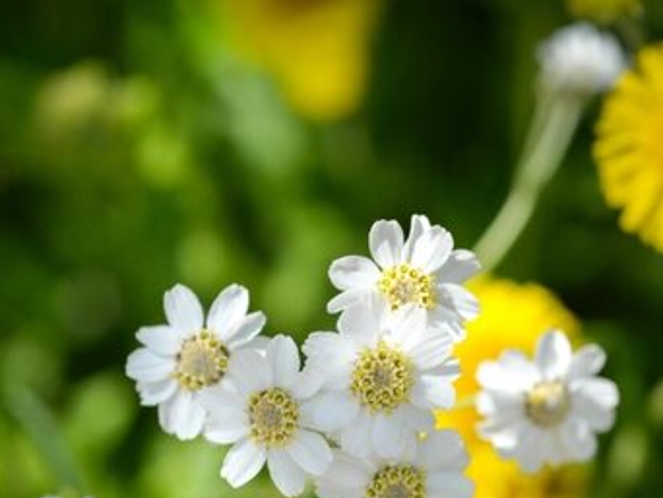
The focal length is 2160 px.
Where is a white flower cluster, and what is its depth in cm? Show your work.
Pixel: (332, 390)
Endpoints: (130, 355), (448, 405)
Span in pixels = sqrt((448 - 130)^2 + (405 - 355)^2) = 322 px
Actual span: about 3.1 cm
Depth = focal length * actual span / span in pixels = 2160 * 3.1 / 322 = 20.8 cm
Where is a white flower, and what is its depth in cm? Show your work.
Pixel: (268, 419)
Endpoints: (254, 351), (282, 493)
Span in pixels = sqrt((282 - 254)^2 + (493 - 351)^2) = 145 px
Actual span: about 1.4 cm
Depth = focal length * actual span / span in pixels = 2160 * 1.4 / 145 = 20.9 cm
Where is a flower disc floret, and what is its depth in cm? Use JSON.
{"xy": [382, 378], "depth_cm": 20.5}
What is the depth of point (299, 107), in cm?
37.4
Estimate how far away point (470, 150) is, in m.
0.380
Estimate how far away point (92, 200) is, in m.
0.363
